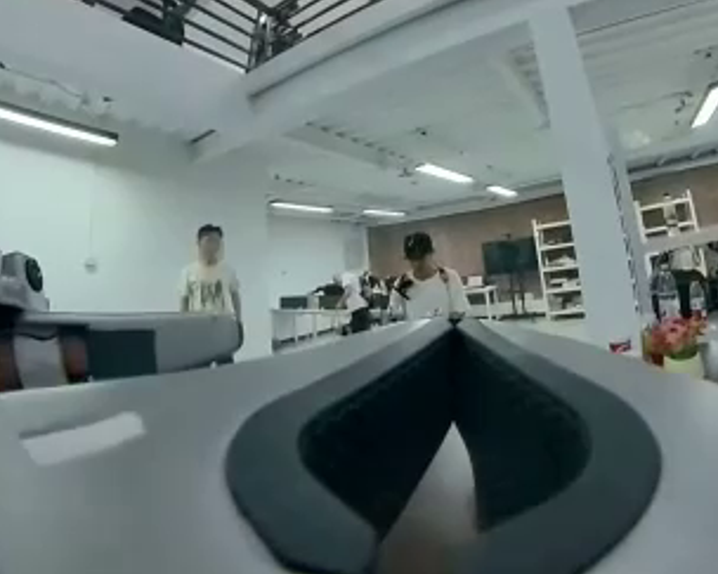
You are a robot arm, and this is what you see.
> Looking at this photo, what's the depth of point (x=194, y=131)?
About 3.15 metres.
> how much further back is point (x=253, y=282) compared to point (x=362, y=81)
About 2.27 metres.
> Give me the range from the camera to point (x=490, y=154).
About 3.99 metres.
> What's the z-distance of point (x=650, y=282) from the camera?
About 1.20 metres.
